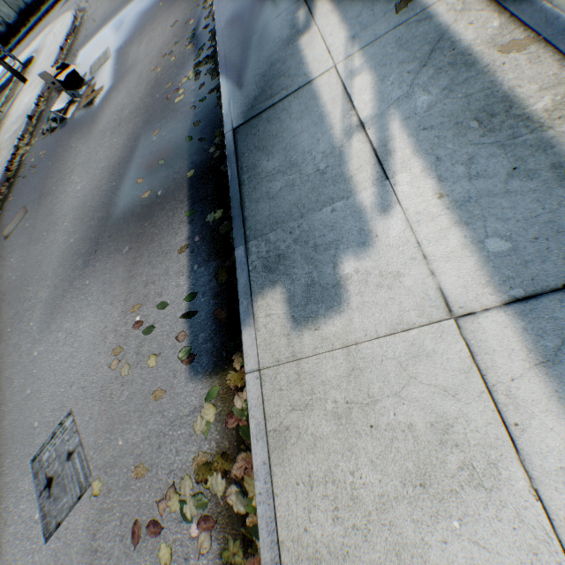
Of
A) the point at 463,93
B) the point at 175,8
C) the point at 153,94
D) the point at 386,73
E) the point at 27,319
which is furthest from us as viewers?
the point at 175,8

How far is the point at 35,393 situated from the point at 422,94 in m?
5.47

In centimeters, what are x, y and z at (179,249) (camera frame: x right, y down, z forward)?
(-124, -40, 339)

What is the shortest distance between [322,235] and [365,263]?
1.50 feet

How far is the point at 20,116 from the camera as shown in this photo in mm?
10148

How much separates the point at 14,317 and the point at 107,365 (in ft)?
9.75

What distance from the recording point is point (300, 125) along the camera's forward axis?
2.95 metres

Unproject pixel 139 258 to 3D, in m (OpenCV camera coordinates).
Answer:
(-1.89, -0.32, 3.74)

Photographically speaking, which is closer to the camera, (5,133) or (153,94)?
(153,94)

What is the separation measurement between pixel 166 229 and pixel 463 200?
329 cm

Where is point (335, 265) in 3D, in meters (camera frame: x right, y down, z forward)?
(0.41, -0.13, 2.15)

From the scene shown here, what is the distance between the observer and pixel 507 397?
4.70ft

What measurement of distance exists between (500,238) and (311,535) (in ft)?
6.73

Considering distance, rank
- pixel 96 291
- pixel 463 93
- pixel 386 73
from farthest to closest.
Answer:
pixel 96 291
pixel 386 73
pixel 463 93

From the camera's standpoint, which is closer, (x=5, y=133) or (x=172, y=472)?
(x=172, y=472)

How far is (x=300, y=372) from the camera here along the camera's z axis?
1967 mm

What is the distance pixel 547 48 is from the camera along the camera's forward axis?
2035 mm

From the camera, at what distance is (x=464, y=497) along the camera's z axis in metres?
1.37

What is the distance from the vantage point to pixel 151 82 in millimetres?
5996

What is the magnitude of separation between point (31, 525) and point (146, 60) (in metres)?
8.63

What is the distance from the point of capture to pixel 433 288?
1780 millimetres

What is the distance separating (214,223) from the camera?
3311 millimetres

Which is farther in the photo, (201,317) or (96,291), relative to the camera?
(96,291)
